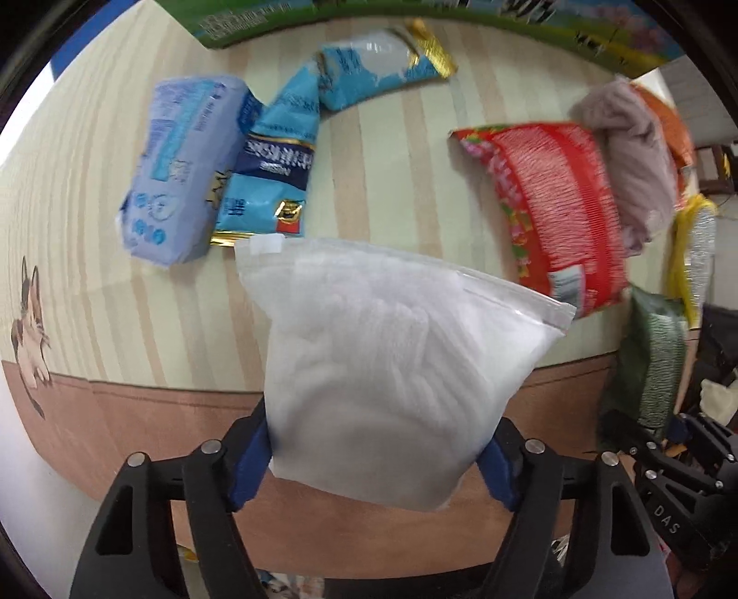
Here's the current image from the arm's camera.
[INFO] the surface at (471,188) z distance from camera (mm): 146
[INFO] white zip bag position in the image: (383,364)
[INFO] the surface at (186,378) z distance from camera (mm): 174
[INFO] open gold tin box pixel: no open gold tin box in this image
